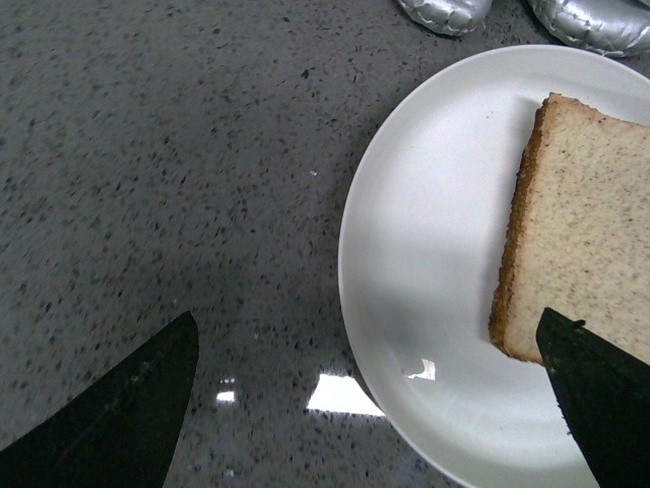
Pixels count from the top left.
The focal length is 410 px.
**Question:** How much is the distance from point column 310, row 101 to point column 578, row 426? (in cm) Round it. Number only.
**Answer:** 14

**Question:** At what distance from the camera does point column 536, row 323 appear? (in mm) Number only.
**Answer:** 158

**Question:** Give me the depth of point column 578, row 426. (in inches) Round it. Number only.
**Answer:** 3

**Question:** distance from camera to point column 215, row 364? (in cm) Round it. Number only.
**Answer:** 15

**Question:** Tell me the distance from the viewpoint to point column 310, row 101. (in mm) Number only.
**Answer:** 171

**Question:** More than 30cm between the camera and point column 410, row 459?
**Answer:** no

